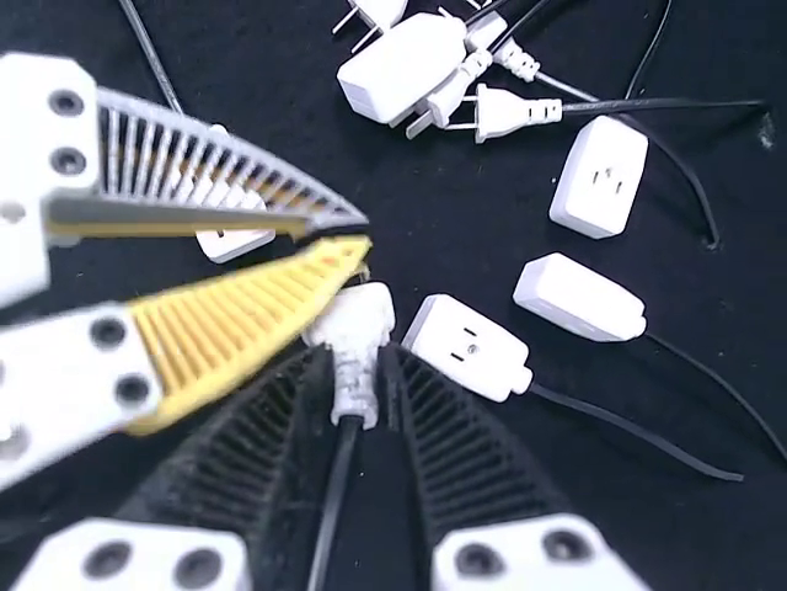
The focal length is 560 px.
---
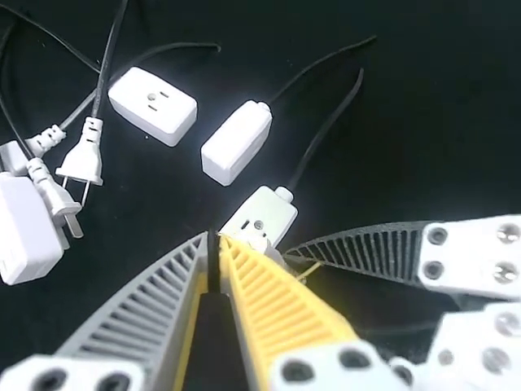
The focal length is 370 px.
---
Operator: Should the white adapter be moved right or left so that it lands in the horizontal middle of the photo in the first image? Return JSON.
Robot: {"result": "left"}
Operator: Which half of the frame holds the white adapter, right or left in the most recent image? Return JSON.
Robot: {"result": "left"}
